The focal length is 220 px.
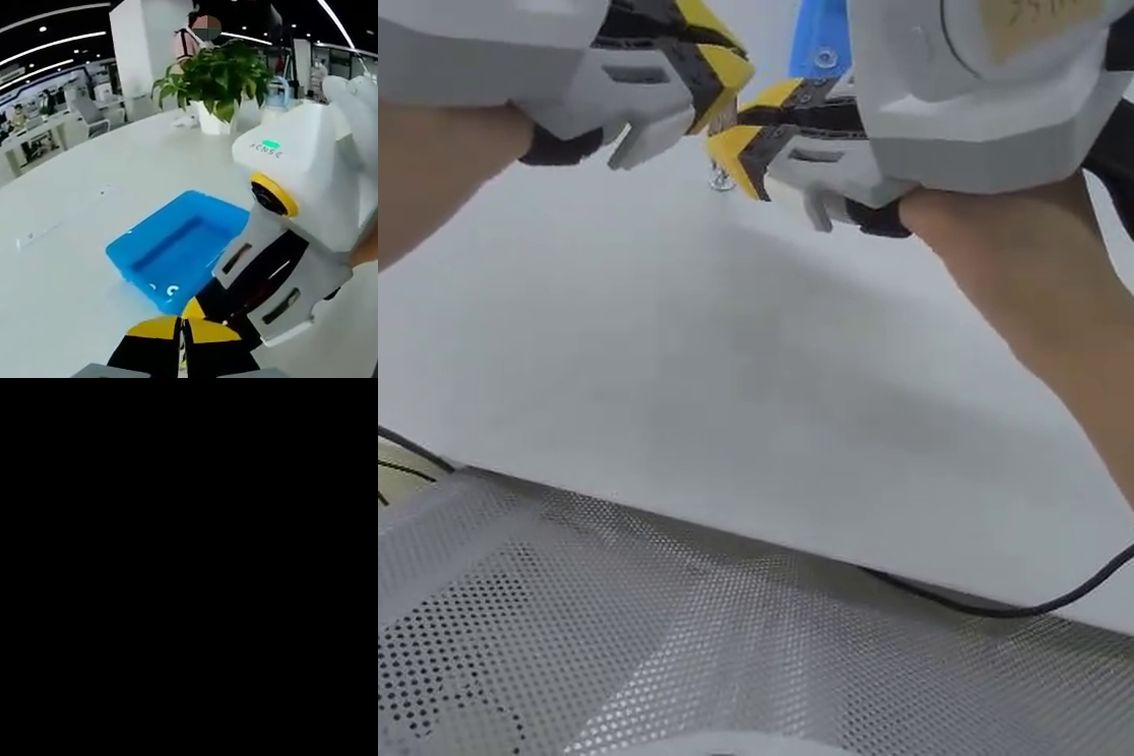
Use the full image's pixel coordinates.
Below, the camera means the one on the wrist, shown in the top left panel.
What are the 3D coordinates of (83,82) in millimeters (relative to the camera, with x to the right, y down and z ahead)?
(-2303, -2465, 3958)

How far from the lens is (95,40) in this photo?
3.663 m

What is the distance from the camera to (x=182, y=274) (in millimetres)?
277

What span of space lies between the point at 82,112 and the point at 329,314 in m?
2.543

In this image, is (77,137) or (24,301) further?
(77,137)

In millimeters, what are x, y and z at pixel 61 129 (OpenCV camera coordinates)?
(-1611, -802, 2323)

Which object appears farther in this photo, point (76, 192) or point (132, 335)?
point (76, 192)

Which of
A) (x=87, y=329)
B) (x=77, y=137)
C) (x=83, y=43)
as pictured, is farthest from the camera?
(x=83, y=43)

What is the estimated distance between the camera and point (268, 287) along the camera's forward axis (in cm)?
12.4

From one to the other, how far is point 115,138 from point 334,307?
922 mm

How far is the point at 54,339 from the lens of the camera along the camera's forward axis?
0.193 meters

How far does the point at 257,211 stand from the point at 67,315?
283 mm

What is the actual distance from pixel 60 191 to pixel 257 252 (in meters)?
0.585

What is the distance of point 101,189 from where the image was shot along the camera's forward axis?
1.688ft

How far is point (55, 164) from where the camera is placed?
0.758 m

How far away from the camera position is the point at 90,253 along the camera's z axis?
329mm

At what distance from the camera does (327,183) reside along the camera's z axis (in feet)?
0.220
